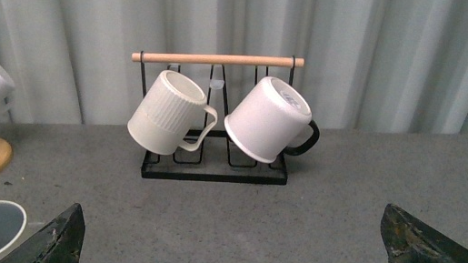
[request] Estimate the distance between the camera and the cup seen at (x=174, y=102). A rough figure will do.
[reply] Approximately 0.48 metres.
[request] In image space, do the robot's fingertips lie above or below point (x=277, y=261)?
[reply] The robot's fingertips appear above point (x=277, y=261) in the 2D image.
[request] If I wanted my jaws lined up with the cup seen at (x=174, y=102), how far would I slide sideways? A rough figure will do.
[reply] Something like 0.04 metres to the left.
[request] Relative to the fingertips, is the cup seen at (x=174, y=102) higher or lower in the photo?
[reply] The cup seen at (x=174, y=102) is higher in the photo.
